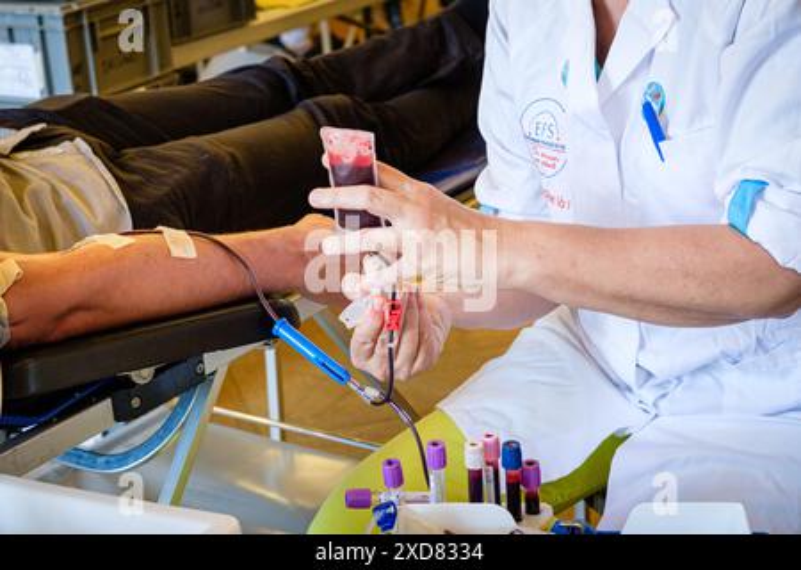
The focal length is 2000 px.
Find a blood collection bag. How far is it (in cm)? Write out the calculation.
Pixel: (351, 170)
Edge pixels: (344, 129), (362, 228)
Apparent span = sqrt((362 - 344)^2 + (228 - 129)^2) = 101 px
Physical span: about 9.0 cm
Distance = focal length * physical span / apparent span = 2000 * 9.0 / 101 = 178.2 cm
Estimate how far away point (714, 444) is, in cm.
189.2
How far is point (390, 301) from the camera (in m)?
1.859
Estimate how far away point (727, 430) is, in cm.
191.2
